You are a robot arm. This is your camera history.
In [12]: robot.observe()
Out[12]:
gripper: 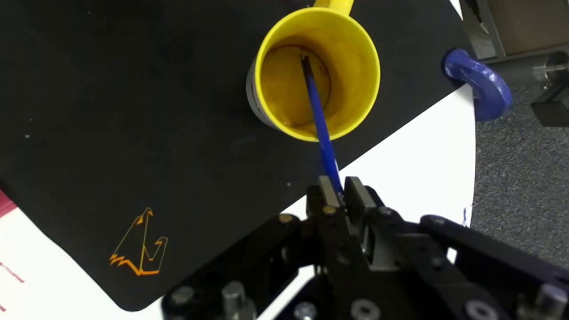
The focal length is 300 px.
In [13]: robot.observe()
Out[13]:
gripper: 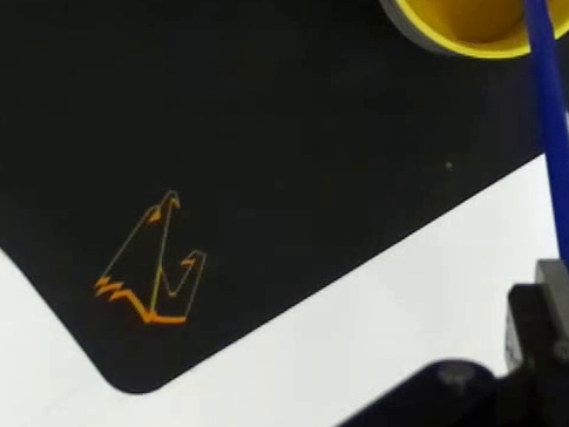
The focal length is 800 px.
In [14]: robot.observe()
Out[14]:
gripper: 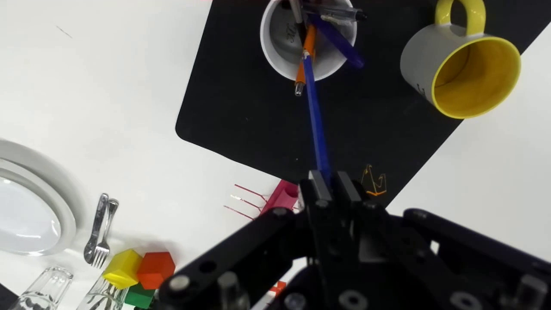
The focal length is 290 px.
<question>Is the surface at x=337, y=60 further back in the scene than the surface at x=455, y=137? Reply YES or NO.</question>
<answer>NO.</answer>
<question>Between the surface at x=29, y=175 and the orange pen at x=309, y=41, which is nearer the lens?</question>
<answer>The orange pen at x=309, y=41 is nearer the lens.</answer>
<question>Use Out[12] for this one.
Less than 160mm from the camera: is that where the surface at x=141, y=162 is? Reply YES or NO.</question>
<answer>NO.</answer>
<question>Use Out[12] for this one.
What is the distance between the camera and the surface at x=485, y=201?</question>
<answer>It's roughly 1219mm from the lens.</answer>
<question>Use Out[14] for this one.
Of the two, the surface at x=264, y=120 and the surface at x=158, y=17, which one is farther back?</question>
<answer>The surface at x=264, y=120 lies farther out.</answer>
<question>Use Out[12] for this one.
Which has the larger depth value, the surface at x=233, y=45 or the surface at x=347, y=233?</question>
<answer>My answer is the surface at x=233, y=45.</answer>
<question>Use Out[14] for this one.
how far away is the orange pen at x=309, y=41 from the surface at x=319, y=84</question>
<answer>roughly 105mm</answer>
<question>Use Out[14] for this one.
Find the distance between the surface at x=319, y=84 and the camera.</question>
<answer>Somewhere near 394mm.</answer>
